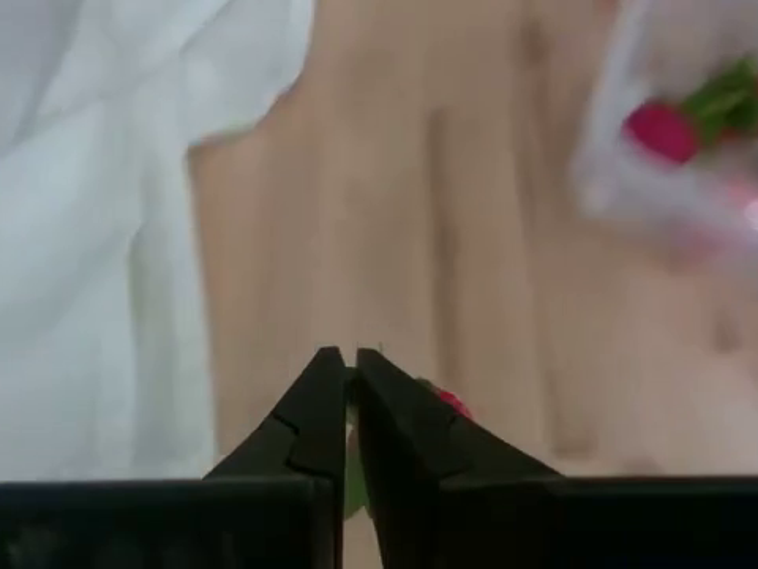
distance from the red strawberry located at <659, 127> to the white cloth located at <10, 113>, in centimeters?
27.7 cm
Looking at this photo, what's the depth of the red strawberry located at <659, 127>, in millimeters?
216 mm
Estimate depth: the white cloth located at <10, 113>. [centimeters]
21.9 cm
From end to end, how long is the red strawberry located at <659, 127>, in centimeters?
3.1 cm
